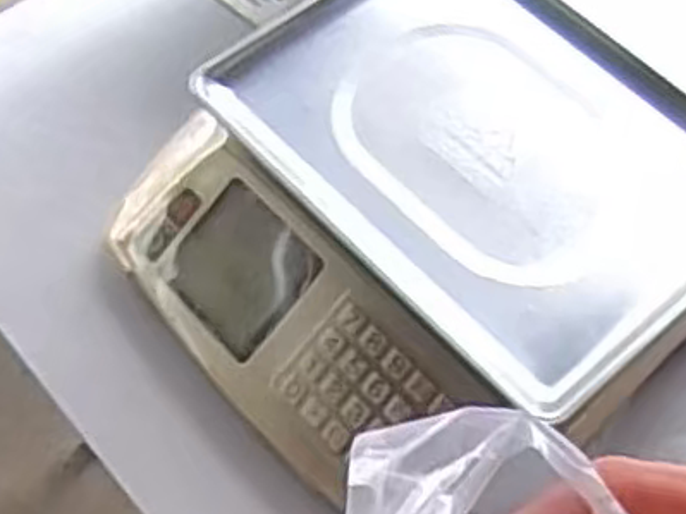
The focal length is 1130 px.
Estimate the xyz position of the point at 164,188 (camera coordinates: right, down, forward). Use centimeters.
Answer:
(-12.3, -4.8, 79.4)

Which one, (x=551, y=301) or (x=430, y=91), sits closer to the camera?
(x=551, y=301)

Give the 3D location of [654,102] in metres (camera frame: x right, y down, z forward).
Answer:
(0.208, -0.104, 0.738)

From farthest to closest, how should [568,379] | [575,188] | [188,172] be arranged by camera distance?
[188,172]
[575,188]
[568,379]

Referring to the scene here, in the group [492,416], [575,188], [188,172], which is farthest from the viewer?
[188,172]

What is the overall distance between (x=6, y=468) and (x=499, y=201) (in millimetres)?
1067

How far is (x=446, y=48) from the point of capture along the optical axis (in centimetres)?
78.7

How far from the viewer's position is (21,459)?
156.7 centimetres

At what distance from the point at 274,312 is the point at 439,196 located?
13.0 centimetres

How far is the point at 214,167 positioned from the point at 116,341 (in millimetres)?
136

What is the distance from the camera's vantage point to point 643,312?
2.101 ft

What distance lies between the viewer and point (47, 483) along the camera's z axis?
154.0cm

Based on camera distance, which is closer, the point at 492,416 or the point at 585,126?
the point at 492,416

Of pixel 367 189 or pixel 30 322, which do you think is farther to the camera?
pixel 30 322

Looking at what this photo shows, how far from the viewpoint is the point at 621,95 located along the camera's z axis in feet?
2.448

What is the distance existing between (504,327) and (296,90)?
226 mm

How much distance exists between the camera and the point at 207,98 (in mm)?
751

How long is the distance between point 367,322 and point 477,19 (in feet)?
0.805

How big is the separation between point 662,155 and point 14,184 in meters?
0.480

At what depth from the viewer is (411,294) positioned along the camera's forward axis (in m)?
0.684

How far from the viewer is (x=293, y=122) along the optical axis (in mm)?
750

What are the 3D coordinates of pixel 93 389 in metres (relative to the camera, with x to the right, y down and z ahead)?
(-0.166, 0.088, 0.775)

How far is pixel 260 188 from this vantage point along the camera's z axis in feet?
2.483
